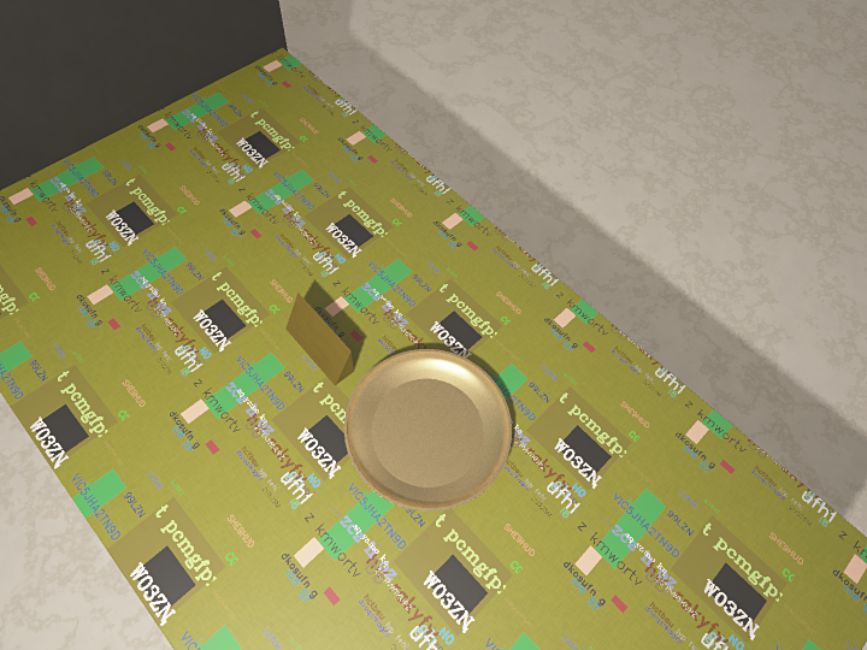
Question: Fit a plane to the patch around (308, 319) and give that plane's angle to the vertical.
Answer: ~26°

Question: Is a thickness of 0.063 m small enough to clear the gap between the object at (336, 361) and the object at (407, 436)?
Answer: no

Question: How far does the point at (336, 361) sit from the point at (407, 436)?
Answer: ~0.168 m

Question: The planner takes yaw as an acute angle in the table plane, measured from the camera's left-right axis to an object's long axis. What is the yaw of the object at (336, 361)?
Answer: ~48°

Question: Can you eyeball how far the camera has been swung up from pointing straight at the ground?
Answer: ~28°

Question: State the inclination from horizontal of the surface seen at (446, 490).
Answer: ~19°

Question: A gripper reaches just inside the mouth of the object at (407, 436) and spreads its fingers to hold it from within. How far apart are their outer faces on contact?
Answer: ~0.258 m

